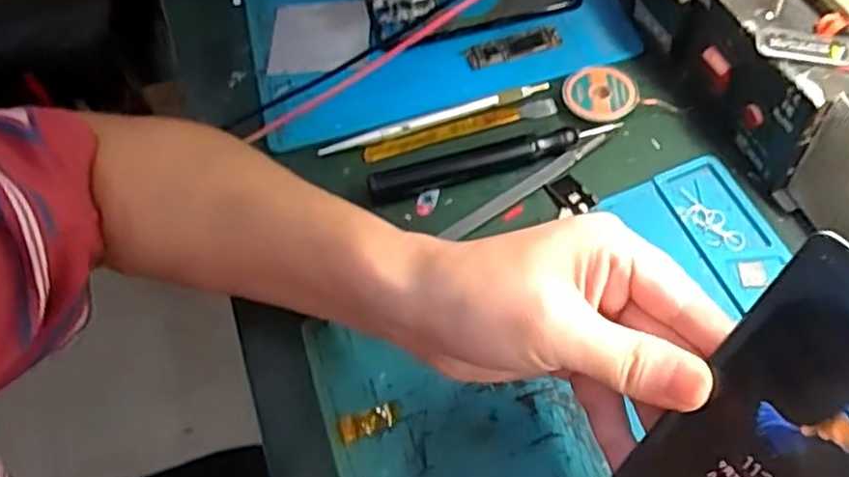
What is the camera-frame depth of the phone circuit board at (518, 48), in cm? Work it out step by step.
Opposite edges: (465, 60), (558, 35)
True span across the view: about 6.5 cm
Span in the image = sqrt((558 - 465)^2 + (60 - 35)^2) = 96 px
Focal length: about 700 px
Depth = focal length * true span / span in the image = 700 * 6.5 / 96 = 47.4 cm
